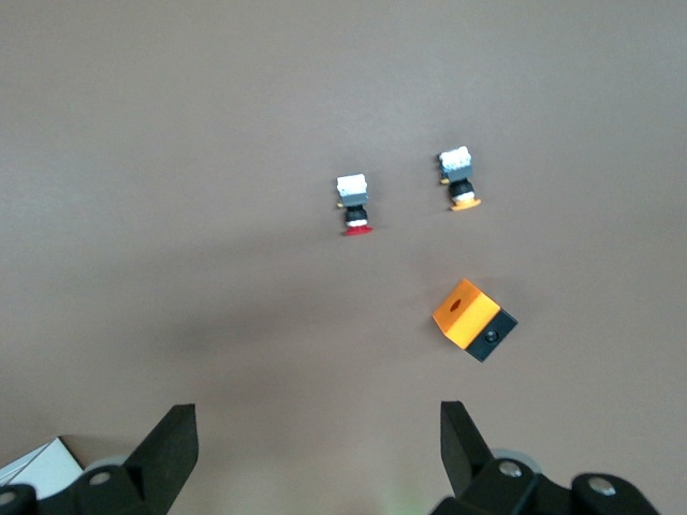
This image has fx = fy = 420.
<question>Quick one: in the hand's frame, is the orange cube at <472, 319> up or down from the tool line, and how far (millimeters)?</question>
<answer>down 56</answer>
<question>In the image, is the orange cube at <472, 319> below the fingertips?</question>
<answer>no</answer>
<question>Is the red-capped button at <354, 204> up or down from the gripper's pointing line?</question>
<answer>up</answer>
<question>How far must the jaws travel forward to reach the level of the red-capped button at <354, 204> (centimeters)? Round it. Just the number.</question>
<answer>39</answer>
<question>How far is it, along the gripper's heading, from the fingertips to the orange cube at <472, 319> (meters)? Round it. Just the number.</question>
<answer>0.35</answer>
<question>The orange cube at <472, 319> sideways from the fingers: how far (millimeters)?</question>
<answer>right 173</answer>
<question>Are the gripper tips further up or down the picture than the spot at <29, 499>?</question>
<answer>up</answer>
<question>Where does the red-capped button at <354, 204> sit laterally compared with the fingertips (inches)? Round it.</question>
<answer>right 1</answer>
